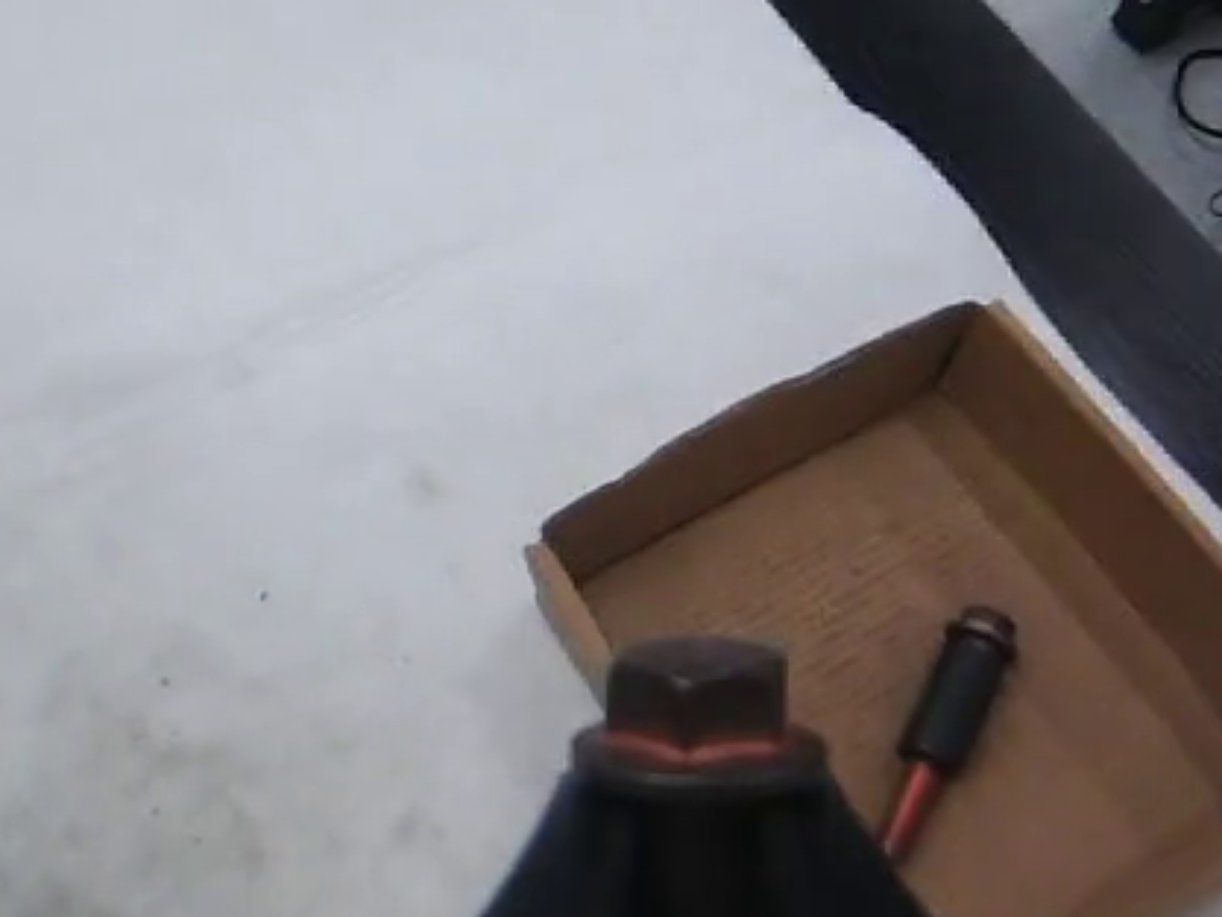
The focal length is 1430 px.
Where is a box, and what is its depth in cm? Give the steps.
Position in the image: (1161, 807)
Endpoints: (727, 407), (1169, 915)
Size in pixels = √((1169 − 727)² + (915 − 407)²) = 673 px
True size ≈ 16.6 cm
Distance from the camera = focal length × true size / size in pixels = 1430 × 16.6 / 673 = 35.3 cm
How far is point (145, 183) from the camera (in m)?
0.45
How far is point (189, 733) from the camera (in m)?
0.38
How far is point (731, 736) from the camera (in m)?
0.11
